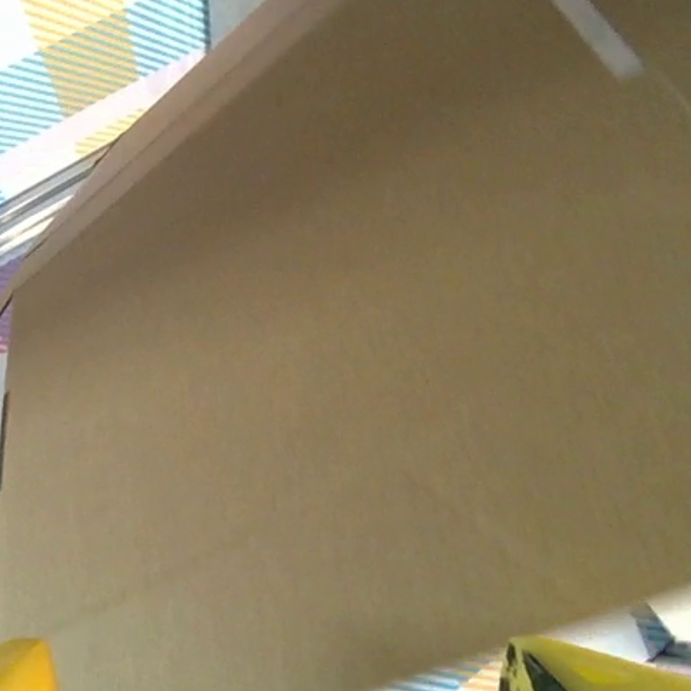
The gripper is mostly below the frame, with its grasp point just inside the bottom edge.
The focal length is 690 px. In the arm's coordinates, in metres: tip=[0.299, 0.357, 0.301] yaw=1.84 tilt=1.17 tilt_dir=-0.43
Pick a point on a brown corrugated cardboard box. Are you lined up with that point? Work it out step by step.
Brown corrugated cardboard box: pixel (514, 389)
Where the gripper would land if it went straight down: (617, 427)
Offset right in the image ≈ -0.014 m
Offset up in the image ≈ -0.011 m, ignoring height (the point only appears above the landing spot because of the viewpoint)
Image right, in the arm's axes = (cos(yaw), sin(yaw)) = (cos(1.84), sin(1.84)) = (-0.266, 0.964)
Image up, in the arm's axes = (-sin(yaw), cos(yaw)) = (-0.964, -0.266)
Move = offset right · image right + offset up · image up = -0.014 · (-0.266, 0.964) + (-0.011) · (-0.964, -0.266) = (0.014, -0.011) m
Goal = tip + move = (0.299, 0.357) + (0.014, -0.011) = (0.313, 0.346) m
Length of the move = √(0.014² + (-0.011)²) = 0.018 m
Lined up (within 0.02 m)? 0.018 < 0.02, so yes
